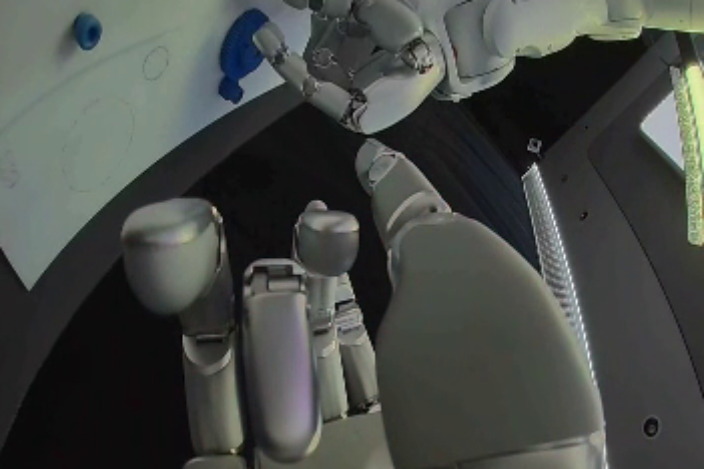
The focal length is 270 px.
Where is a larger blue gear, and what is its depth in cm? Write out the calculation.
Pixel: (237, 59)
Endpoints: (237, 80), (248, 10)
Span in the image = √((248 − 237)² + (80 − 10)²) = 71 px
Real span ≈ 5.6 cm
Distance from the camera = focal length × real span ÷ span in the image = 270 × 5.6 ÷ 71 = 21.3 cm
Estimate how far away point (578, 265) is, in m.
1.703
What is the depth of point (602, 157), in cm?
188.2
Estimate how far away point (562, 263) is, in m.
1.846
